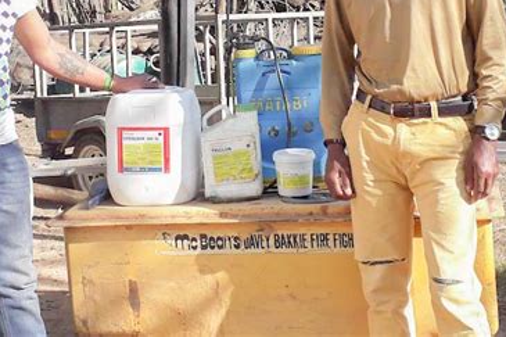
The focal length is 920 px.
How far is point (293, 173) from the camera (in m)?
3.801
